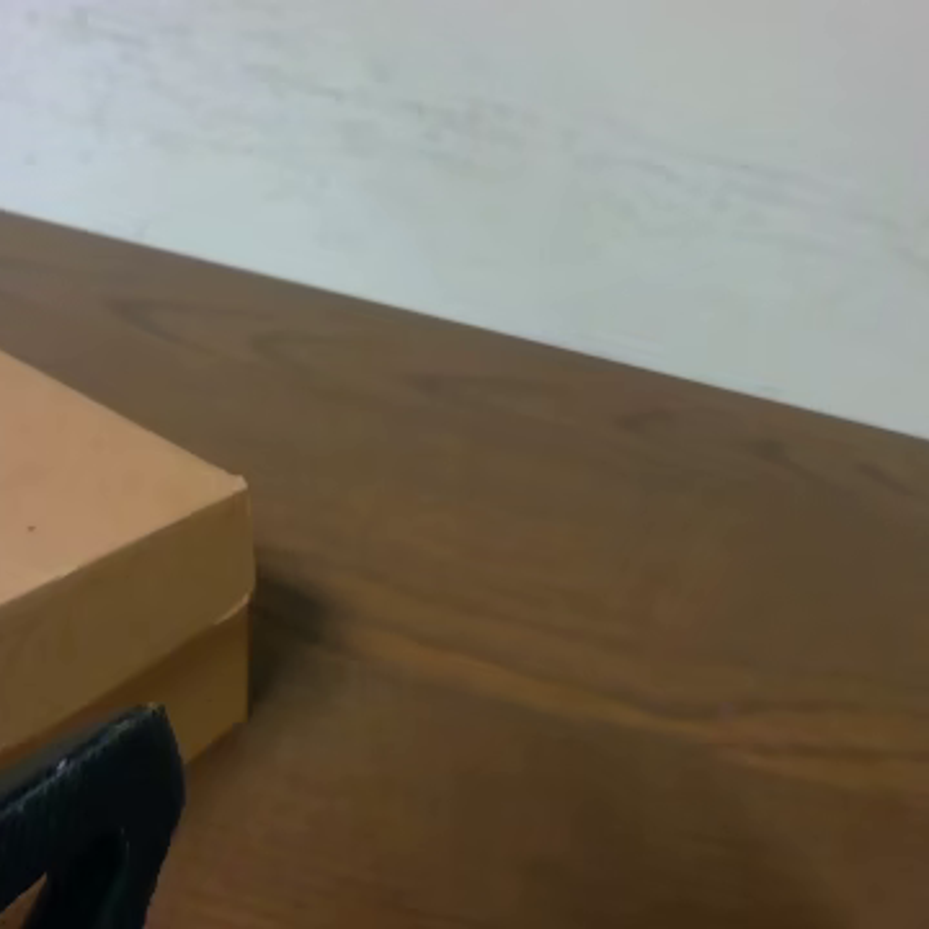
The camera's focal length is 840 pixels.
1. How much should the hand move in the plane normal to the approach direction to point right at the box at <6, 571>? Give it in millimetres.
It's 130 mm left and 30 mm down.
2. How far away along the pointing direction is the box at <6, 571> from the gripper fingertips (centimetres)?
Still 8.8 cm.
